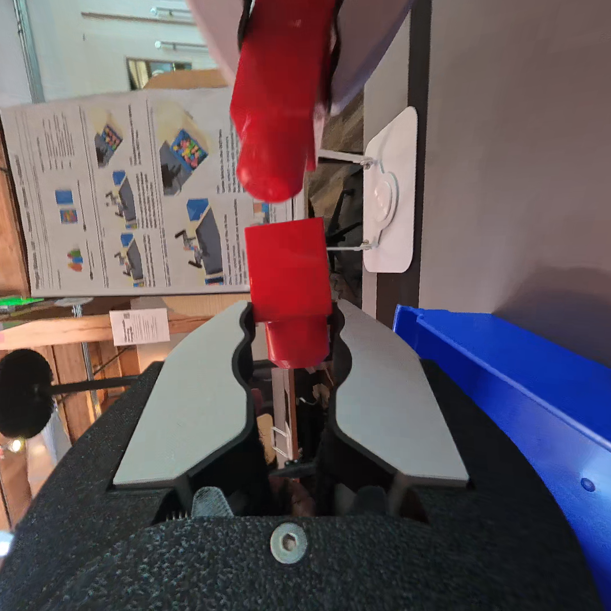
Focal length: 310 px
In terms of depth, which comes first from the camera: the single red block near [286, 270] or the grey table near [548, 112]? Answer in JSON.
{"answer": "single red block"}

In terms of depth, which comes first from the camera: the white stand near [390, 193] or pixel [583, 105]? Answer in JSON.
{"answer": "pixel [583, 105]"}

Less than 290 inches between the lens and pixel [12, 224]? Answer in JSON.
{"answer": true}

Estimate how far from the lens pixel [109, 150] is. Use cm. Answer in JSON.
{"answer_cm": 46.0}

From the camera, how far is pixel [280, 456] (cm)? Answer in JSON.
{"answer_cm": 232.1}

